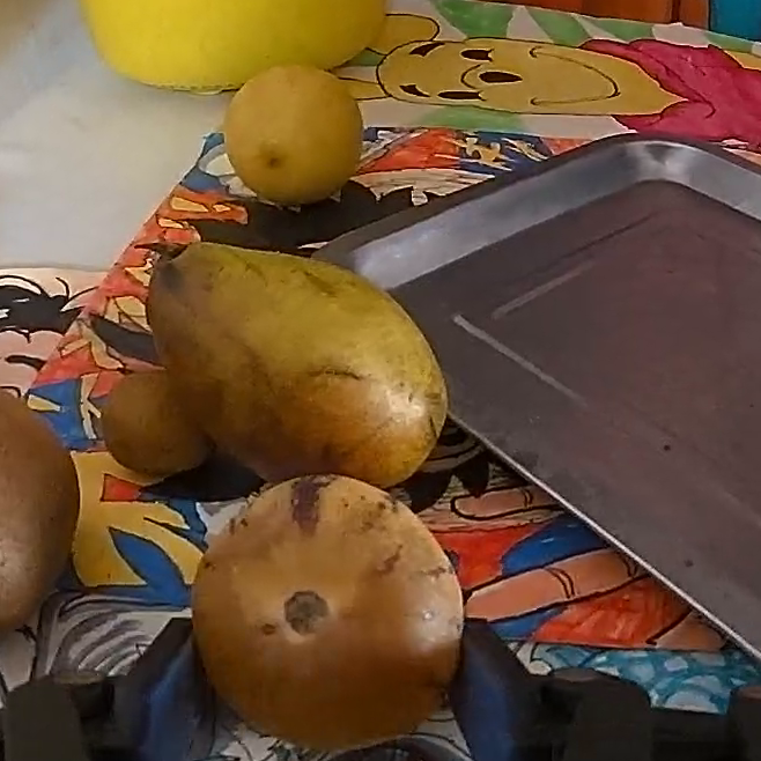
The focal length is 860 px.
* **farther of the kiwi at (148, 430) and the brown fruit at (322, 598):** the kiwi
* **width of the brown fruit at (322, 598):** 43 mm
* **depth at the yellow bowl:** 379 mm
